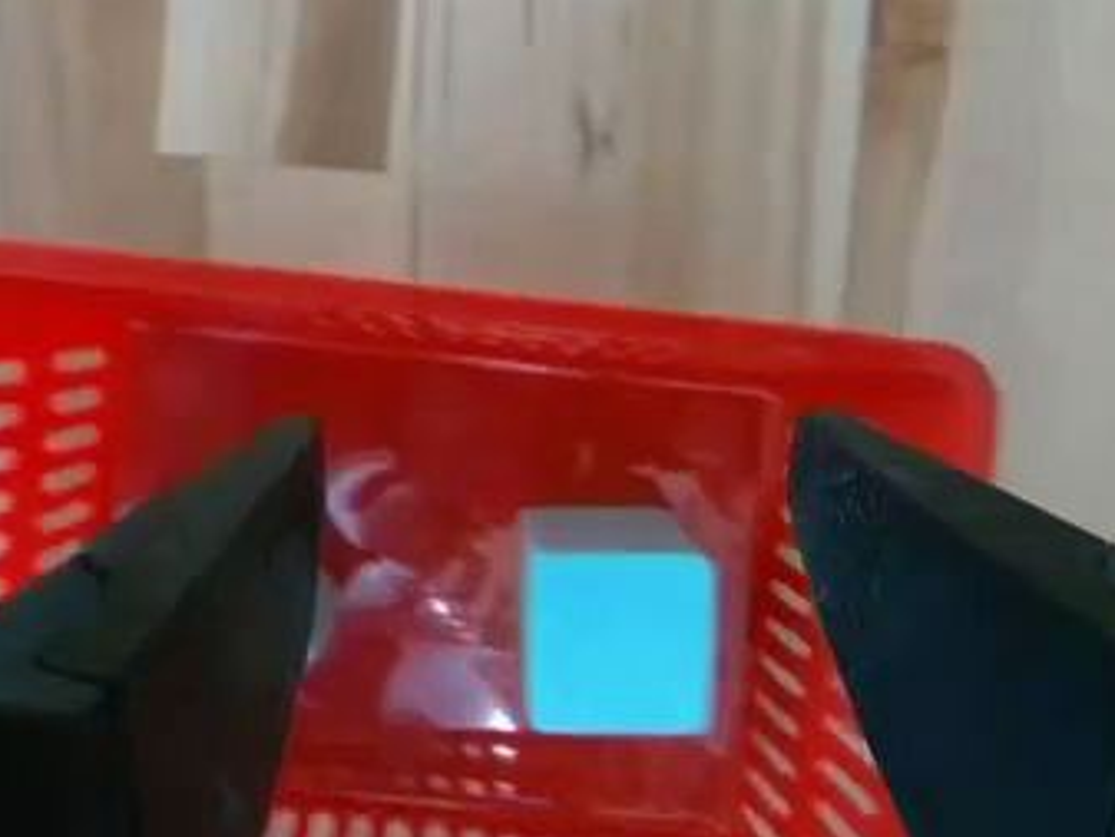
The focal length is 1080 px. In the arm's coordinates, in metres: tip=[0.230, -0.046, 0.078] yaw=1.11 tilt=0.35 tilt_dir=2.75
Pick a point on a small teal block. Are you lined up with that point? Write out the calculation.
Small teal block: pixel (617, 607)
Spot straight below the gripper: (544, 382)
Offset right in the image: about 0.011 m
Offset up in the image: about -0.033 m
Image right, in the arm's axes = (cos(yaw), sin(yaw)) = (cos(1.11), sin(1.11)) = (0.445, 0.896)
Image up, in the arm's axes = (-sin(yaw), cos(yaw)) = (-0.896, 0.445)
Move = offset right * image right + offset up * image up = 0.011 * (0.445, 0.896) + (-0.033) * (-0.896, 0.445) = (0.034, -0.005) m
Goal = tip + move = (0.230, -0.046) + (0.034, -0.005) = (0.264, -0.051) m
Length of the move = sqrt(0.034^2 + (-0.005)^2) = 0.034 m
Lined up (within 0.02 m)? 0.034 >= 0.02, so no
